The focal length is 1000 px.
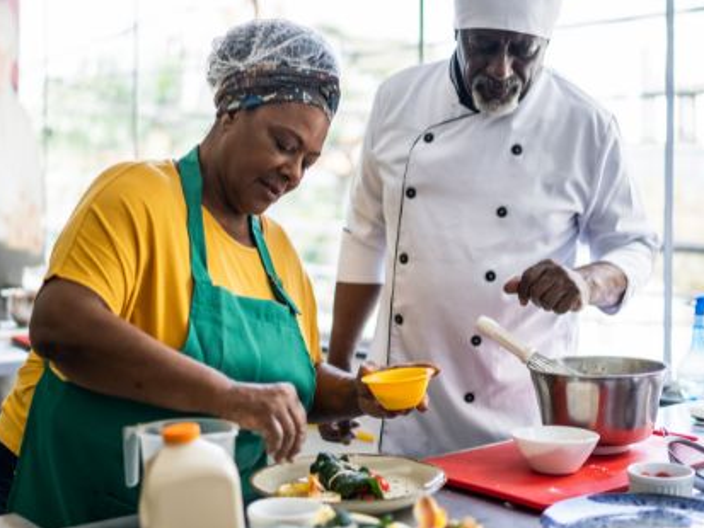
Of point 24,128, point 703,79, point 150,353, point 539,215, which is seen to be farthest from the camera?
point 24,128

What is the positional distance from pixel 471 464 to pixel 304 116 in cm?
68

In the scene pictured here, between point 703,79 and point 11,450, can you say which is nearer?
point 11,450

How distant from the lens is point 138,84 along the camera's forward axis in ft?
17.2

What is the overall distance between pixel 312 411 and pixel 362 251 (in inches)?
29.0

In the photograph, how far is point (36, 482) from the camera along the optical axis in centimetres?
165

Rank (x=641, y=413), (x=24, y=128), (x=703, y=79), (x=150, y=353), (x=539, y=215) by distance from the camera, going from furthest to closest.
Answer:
(x=24, y=128) > (x=703, y=79) > (x=539, y=215) > (x=641, y=413) > (x=150, y=353)

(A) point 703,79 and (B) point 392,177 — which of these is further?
(A) point 703,79

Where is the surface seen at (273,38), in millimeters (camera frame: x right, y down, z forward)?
(-136, -391, 1725)

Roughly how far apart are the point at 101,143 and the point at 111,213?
4564 millimetres

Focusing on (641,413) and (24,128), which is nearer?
(641,413)

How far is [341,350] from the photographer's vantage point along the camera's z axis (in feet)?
8.14

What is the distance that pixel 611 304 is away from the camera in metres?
2.16

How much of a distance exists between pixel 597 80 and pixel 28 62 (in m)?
4.33

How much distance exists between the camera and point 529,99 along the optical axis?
2.29 metres

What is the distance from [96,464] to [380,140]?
1149mm

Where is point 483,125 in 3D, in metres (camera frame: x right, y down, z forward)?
(0.30, -0.32, 2.29)

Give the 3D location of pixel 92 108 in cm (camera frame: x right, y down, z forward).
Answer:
(-154, -93, 596)

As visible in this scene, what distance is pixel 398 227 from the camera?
237 cm

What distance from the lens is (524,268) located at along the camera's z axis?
87.9 inches

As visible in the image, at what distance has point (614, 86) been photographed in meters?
3.43

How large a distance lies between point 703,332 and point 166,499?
1.83 meters

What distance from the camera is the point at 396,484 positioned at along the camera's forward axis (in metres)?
1.58
